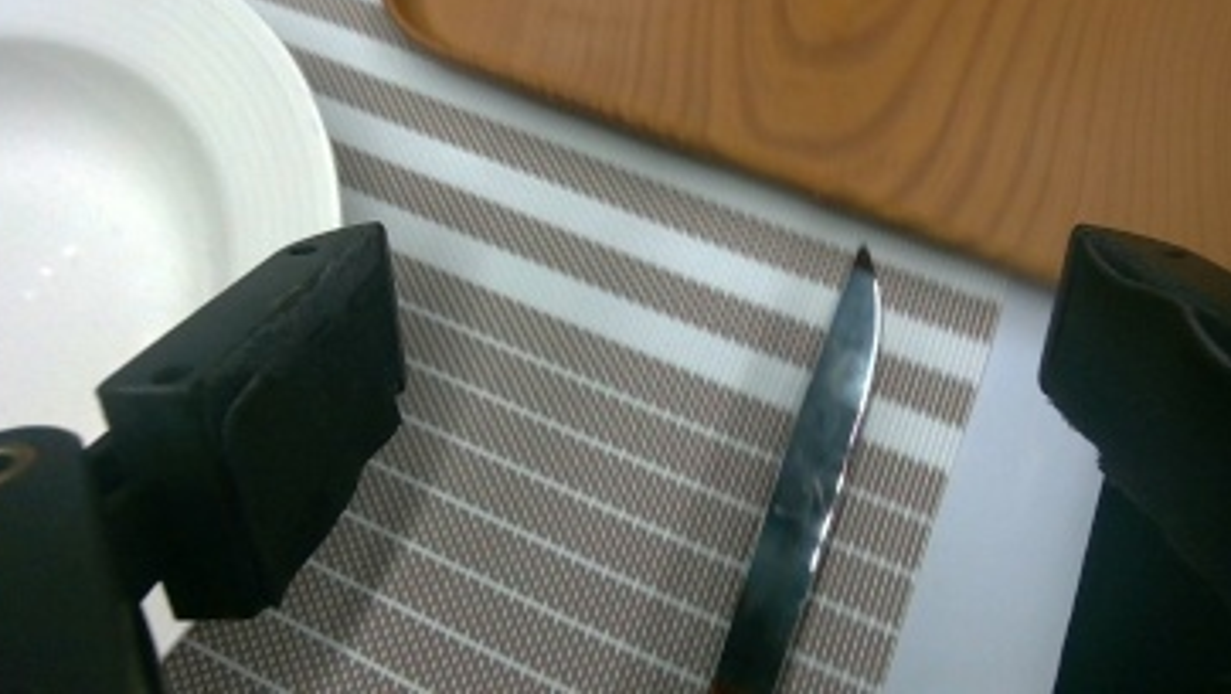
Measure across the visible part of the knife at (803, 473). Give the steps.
Actual size ≈ 1.4 cm
Opposite edges: (780, 466), (842, 485)
Size in the image = √((842 − 780)² + (485 − 466)²) = 65 px
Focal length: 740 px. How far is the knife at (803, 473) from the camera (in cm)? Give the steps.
Distance from the camera = focal length × actual size / size in the image = 740 × 1.4 / 65 = 15.9 cm
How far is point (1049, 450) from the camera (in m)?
0.169
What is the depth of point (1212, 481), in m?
0.069
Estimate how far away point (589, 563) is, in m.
0.163
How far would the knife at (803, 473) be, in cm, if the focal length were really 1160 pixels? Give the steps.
Distance from the camera = focal length × actual size / size in the image = 1160 × 1.4 / 65 = 25.0 cm
